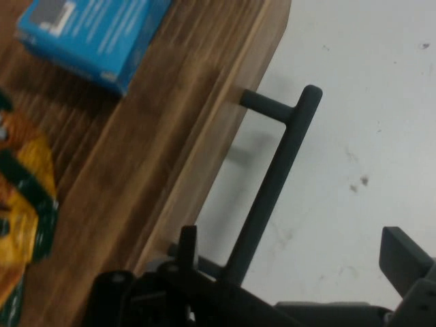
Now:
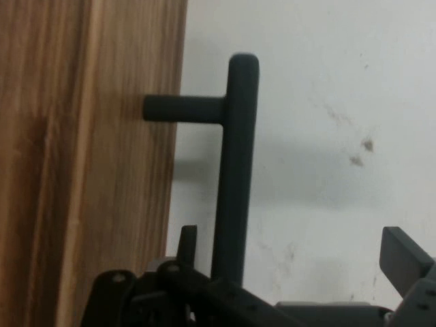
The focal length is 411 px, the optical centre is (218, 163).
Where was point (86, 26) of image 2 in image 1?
[251, 34]
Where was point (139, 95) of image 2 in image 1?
[242, 87]
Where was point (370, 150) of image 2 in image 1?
[365, 184]
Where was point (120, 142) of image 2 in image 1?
[230, 107]
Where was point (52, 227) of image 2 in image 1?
[199, 127]
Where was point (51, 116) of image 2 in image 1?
[222, 70]
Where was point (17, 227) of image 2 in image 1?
[185, 118]
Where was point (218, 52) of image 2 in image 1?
[285, 87]
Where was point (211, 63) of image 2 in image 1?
[278, 92]
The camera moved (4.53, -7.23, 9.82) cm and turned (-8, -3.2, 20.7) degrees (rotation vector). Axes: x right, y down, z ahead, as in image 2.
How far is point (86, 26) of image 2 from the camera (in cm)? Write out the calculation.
Same point in image 1: (251, 34)
Lens distortion: small
With the camera's turn undone = (251, 34) rotated by (8, 3.2, -20.7) degrees = (215, -40)
Disparity in x = 215 - 86 = 129 px
Pixels from centre = 215 - 218 = -3 px
Depth = (focal length * move right - pixels from centre * move ahead) / disparity = (411 * 4.53 - (-3) * 9.82) / 129 = (1861.83 - (-29.46)) / 129 = 1891.29 / 129 = 14.7 cm
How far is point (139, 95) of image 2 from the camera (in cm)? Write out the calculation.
Same point in image 1: (242, 87)
Lens distortion: small
With the camera's turn undone = (242, 87) rotated by (8, 3.2, -20.7) degrees = (226, 19)
Disparity in x = 226 - 139 = 87 px
Pixels from centre = 226 - 218 = 8 px
Depth = (focal length * move right - pixels from centre * move ahead) / disparity = (411 * 4.53 - 8 * 9.82) / 87 = (1861.83 - 78.56) / 87 = 1783.27 / 87 = 20.5 cm
